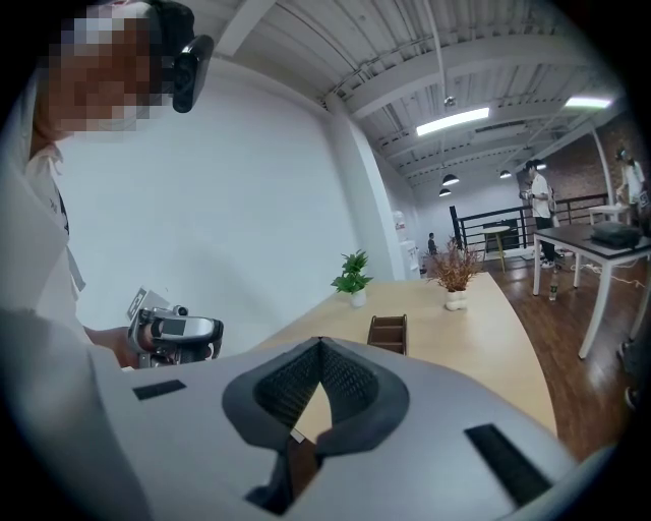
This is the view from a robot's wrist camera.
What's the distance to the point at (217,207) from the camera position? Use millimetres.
594

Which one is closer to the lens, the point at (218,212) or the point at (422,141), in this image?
point at (218,212)

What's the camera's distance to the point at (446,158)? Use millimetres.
2432

